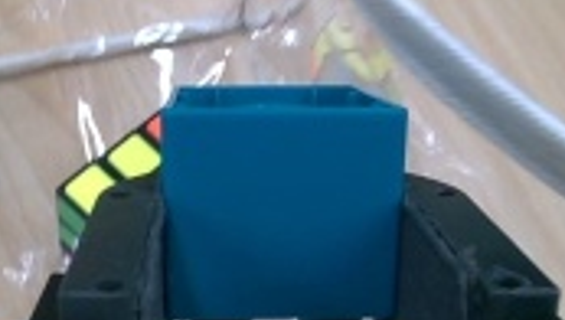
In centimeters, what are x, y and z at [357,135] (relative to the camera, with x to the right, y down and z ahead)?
(0.9, -0.3, 8.9)

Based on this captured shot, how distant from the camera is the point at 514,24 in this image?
0.41 metres

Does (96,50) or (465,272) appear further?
(96,50)

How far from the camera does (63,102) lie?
31.3 centimetres

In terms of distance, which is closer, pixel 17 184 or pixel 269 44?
pixel 17 184

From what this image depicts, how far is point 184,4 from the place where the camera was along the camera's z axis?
359 millimetres

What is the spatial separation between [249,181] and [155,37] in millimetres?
266

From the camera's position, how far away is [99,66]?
0.33m

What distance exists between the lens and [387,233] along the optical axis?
3.60 inches

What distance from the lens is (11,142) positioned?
0.976 ft

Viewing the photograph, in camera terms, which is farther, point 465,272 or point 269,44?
point 269,44

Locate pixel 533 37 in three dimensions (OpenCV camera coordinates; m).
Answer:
(0.138, -0.068, 0.411)

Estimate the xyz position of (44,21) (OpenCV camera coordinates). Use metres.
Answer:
(-0.114, -0.066, 0.333)

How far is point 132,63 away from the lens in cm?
33.3

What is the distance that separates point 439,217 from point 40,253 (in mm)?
224

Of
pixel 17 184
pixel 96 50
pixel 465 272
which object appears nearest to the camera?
pixel 465 272

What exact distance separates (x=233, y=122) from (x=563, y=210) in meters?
0.31

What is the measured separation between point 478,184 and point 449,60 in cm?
26.5

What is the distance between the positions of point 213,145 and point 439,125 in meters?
0.29

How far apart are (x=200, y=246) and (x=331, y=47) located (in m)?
0.28

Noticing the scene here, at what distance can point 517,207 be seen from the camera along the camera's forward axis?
13.79 inches

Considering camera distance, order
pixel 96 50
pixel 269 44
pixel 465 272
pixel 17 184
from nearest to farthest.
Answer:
1. pixel 465 272
2. pixel 17 184
3. pixel 96 50
4. pixel 269 44

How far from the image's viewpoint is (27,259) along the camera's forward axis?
0.899ft
